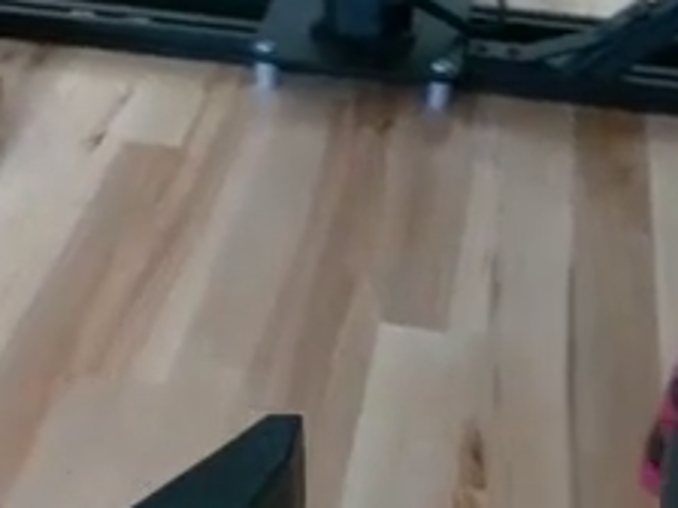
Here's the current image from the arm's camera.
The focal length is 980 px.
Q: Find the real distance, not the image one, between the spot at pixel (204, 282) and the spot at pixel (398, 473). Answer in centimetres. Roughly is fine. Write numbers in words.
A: Fourteen centimetres.
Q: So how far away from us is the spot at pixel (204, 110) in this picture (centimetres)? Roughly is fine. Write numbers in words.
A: Fifty-nine centimetres.
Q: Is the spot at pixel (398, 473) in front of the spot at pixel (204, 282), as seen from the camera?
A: Yes.
